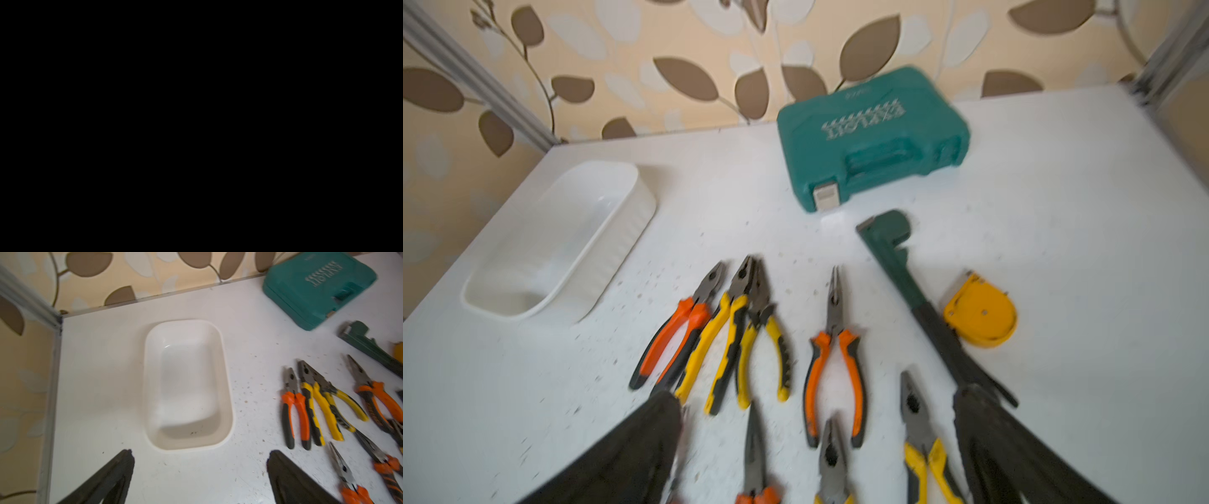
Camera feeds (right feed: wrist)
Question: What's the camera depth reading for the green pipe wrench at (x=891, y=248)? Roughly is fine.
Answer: 13 inches

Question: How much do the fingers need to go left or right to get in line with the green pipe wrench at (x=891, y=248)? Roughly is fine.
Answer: right 4 inches

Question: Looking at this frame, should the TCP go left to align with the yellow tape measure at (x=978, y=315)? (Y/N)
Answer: N

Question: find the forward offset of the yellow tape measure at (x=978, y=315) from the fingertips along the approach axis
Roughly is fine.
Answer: 6 inches

